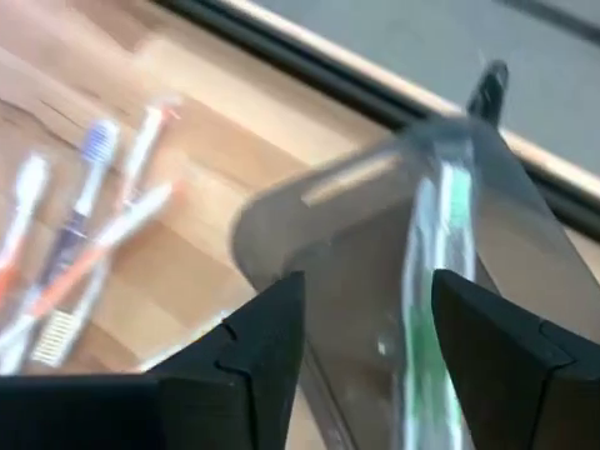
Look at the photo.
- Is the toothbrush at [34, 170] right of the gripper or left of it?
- left
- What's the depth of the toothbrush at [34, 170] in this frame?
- 10.9in
